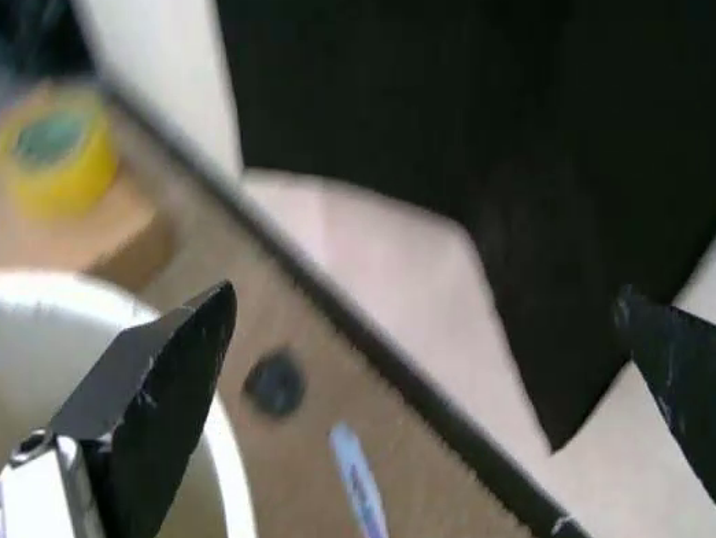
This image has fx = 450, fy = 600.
I'd like to know which is nearer the camera: pixel x=310, y=341 or pixel x=32, y=383. Answer in a sentence. Of pixel x=32, y=383 and pixel x=310, y=341, the one nearer the lens is pixel x=32, y=383.
How much further from the camera does pixel x=365, y=364 appear to be than pixel x=13, y=301? Answer in a sentence. Subtracting the depth of pixel x=13, y=301 from that of pixel x=365, y=364 gives 0.307 metres.
Estimate the real-world distance between pixel x=104, y=321 and pixel x=310, y=341. Answer in a sentence. In the real scene, pixel x=104, y=321 and pixel x=310, y=341 are separated by 0.334 metres, point to point.
